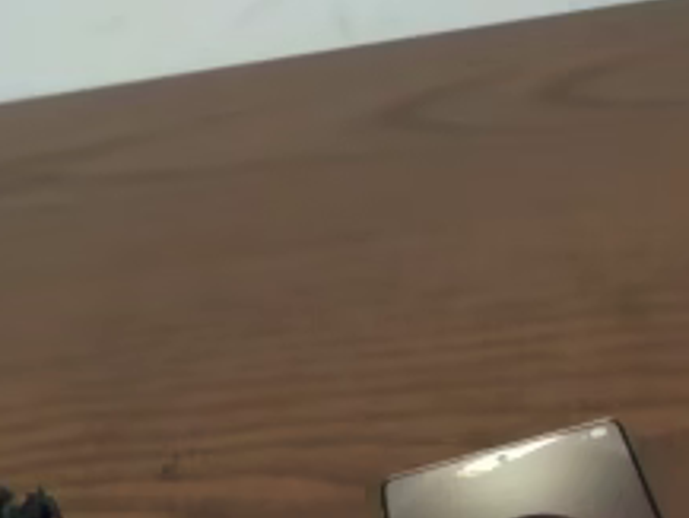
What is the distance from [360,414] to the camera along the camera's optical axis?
1.171 ft

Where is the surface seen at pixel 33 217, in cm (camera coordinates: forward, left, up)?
(52.1, 14.8, 2.1)

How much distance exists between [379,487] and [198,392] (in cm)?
8.7

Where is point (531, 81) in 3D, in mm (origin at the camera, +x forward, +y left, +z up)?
(531, -99, 94)

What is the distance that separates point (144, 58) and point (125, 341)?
262mm

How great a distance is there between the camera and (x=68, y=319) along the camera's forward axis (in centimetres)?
44.1

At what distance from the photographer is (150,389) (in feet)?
1.287

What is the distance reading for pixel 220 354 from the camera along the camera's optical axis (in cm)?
40.1

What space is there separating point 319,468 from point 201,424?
0.171 feet

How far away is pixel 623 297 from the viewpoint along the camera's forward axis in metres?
0.373

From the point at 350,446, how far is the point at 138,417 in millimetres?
82

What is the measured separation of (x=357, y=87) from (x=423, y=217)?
145 mm

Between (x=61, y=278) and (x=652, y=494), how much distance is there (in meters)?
0.277

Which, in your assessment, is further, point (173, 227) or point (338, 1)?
point (338, 1)

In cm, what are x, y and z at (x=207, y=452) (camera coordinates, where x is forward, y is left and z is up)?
(35.8, 4.4, -6.4)

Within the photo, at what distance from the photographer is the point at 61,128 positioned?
23.61 inches

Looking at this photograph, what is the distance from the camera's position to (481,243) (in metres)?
0.422

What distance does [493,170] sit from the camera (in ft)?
1.532

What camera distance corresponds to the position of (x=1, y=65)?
639mm
